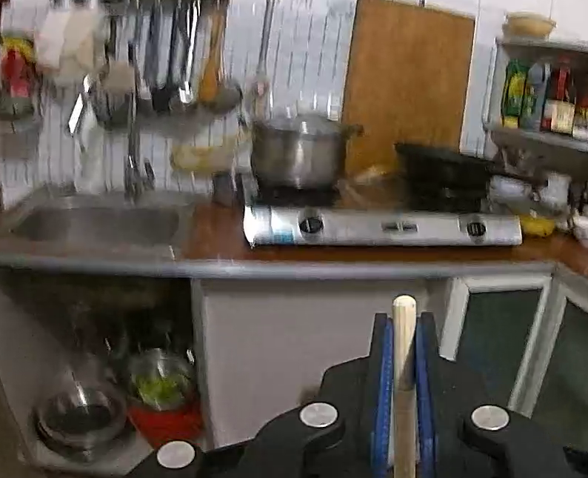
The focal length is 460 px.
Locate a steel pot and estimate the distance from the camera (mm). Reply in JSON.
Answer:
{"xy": [298, 152], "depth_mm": 1084}

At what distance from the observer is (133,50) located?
4.137 feet

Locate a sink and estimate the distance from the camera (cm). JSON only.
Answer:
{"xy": [95, 224], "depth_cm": 111.2}

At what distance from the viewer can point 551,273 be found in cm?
106.8

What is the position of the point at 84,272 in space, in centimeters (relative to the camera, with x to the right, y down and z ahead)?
(-49.4, 8.0, 98.5)

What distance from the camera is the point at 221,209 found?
1291 mm

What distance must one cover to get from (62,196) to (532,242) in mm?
1429

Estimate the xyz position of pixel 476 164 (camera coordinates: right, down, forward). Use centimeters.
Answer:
(47.5, -19.7, 112.1)

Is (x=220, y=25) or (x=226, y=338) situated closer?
(x=226, y=338)

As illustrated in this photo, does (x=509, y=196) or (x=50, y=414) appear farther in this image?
(x=509, y=196)

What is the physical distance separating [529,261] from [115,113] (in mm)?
1266

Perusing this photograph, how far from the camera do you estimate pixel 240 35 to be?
4.327ft

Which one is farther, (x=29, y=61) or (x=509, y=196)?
(x=509, y=196)

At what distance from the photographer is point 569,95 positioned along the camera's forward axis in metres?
1.272

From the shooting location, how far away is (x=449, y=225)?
1.076 metres

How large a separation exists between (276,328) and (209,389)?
9.75 inches

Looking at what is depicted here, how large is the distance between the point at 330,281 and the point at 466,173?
470 mm

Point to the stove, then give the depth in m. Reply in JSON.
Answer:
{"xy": [381, 230], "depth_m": 1.045}

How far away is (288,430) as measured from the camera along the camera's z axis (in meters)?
0.077

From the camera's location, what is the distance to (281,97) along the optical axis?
1413 mm
